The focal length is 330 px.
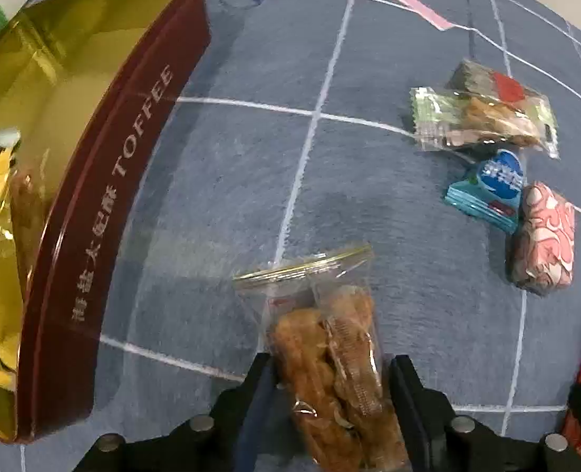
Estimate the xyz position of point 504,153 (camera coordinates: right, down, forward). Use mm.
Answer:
(97, -42, 122)

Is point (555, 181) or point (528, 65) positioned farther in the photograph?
point (528, 65)

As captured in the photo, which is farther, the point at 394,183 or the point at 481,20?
the point at 481,20

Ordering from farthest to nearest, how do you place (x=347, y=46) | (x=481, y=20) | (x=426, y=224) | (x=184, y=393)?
(x=481, y=20) → (x=347, y=46) → (x=426, y=224) → (x=184, y=393)

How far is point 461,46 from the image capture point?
0.579 feet

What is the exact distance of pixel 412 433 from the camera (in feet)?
0.24

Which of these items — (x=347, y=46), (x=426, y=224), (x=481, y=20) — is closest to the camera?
(x=426, y=224)

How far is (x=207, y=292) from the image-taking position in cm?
13.1

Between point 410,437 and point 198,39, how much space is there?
0.21 metres

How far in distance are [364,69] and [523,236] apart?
123 millimetres

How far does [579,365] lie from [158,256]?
9.24 inches

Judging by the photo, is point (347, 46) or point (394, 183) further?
point (347, 46)

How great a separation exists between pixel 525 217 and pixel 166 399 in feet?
0.61

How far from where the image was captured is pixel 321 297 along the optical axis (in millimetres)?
122

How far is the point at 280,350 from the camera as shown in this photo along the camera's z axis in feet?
0.37

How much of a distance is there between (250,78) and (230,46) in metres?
0.03

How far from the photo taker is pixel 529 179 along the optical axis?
151mm

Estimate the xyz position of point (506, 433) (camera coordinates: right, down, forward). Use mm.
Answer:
(106, 97, 112)

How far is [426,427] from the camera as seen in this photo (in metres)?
0.07

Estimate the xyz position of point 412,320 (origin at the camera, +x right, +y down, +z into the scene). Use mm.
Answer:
(52, 36, 128)

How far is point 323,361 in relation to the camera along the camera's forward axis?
0.11 meters

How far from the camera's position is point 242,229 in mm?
138

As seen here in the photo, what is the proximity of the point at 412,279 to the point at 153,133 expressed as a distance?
0.14 m
